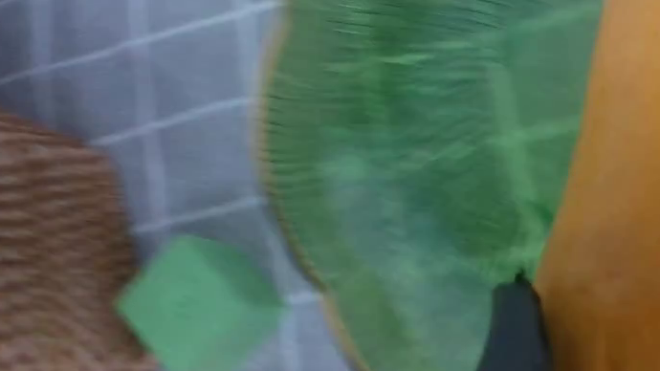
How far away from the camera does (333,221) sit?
0.285 metres

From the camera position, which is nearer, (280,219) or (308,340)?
(280,219)

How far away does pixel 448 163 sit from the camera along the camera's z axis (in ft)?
0.996

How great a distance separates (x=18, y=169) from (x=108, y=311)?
58mm

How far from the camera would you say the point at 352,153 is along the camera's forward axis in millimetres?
299

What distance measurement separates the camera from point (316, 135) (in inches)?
11.37

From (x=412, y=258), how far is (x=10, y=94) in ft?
0.664

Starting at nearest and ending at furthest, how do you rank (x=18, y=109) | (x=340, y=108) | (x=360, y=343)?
(x=360, y=343) < (x=340, y=108) < (x=18, y=109)

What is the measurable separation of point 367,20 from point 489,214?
0.081 metres

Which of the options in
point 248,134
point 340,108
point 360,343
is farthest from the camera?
point 248,134

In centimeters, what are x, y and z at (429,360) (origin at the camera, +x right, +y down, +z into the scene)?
(3.1, 5.5, 27.4)

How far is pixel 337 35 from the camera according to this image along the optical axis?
0.299 meters

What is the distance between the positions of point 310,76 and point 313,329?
91 mm

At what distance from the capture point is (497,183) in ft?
0.970

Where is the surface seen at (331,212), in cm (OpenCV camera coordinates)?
(0.1, 0.9, 28.5)

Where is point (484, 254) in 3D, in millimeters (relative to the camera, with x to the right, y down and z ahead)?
(52, 24, 292)

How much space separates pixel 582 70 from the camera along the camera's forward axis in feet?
0.951

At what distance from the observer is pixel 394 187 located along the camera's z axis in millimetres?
305

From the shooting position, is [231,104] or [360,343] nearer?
[360,343]

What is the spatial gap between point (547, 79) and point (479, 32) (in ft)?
0.102

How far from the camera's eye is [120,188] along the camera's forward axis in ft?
1.180

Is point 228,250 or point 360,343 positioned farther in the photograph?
point 228,250

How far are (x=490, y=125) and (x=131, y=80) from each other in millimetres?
155
